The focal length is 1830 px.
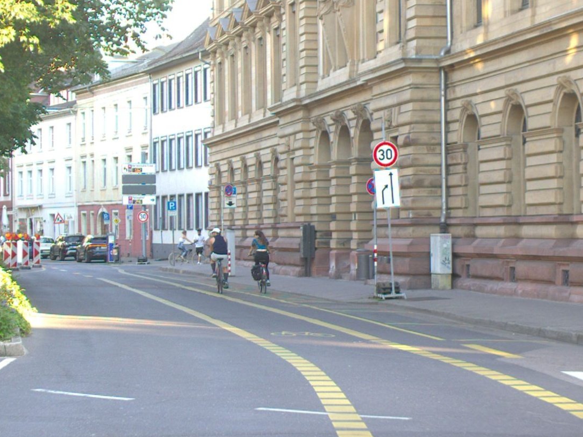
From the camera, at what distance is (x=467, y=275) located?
45.1 metres

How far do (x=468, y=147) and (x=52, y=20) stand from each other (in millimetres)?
15939

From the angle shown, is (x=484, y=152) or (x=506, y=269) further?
(x=484, y=152)

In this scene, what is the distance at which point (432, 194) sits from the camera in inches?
1815

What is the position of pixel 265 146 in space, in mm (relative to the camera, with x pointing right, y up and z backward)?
(-1075, 2956, -75055)

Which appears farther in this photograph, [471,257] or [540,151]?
[471,257]

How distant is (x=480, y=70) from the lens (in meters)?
44.8

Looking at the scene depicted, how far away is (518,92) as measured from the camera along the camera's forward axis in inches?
1649

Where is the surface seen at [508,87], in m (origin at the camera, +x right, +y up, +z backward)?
(5.02, 3.01, -42.41)

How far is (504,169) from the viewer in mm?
42968

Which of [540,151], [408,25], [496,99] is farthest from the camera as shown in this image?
[408,25]

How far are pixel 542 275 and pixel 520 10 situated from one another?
21.0 ft

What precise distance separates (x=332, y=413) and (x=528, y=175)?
26754mm

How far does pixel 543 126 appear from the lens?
3994 cm

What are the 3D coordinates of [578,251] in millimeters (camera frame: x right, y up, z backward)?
(5835, -678, -37301)

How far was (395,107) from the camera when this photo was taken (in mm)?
49382

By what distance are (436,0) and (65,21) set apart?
15.1m

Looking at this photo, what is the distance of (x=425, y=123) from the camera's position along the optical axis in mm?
46313

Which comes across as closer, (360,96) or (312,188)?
(360,96)

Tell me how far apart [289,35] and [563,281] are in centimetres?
3315

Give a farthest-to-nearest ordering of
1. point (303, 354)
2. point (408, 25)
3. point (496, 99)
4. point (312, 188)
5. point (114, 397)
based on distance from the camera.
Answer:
point (312, 188)
point (408, 25)
point (496, 99)
point (303, 354)
point (114, 397)

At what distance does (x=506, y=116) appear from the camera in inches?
1683

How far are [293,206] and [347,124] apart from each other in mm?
13717
